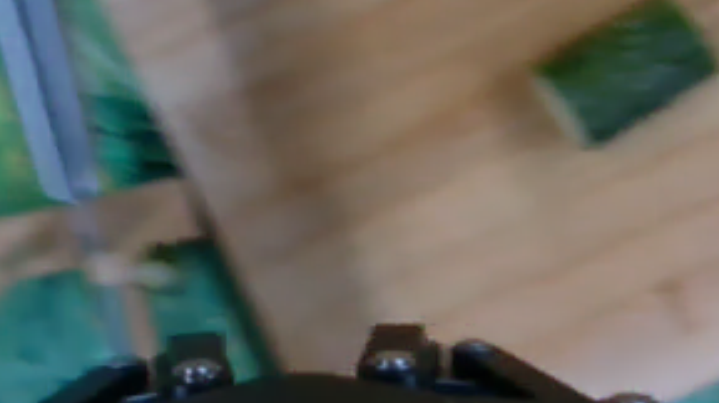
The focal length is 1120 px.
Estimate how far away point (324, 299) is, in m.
0.38
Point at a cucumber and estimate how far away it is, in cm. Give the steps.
Position in the image: (635, 63)
Opposite edges: (553, 113), (696, 27)
Size in pixels = √((696 − 553)² + (113 − 27)²) = 167 px
Physical size ≈ 5.3 cm
Depth = focal length × physical size / size in pixels = 1120 × 5.3 / 167 = 35.5 cm
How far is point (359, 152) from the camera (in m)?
0.38
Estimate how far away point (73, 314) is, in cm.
40.0
